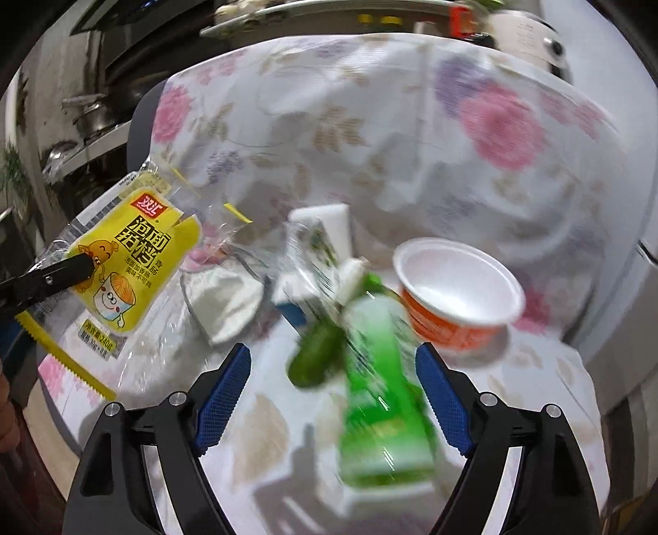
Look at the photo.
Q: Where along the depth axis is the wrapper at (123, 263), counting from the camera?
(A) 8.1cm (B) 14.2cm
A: B
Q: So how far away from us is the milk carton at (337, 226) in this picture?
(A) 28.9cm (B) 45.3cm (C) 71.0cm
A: A
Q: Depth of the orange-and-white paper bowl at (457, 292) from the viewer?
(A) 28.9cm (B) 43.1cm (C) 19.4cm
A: A
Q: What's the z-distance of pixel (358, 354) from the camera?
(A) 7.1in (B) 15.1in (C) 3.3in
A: A
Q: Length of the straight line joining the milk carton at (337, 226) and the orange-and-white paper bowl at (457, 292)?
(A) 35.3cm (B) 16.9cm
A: B
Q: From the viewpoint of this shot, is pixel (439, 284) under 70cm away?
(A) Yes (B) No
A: A
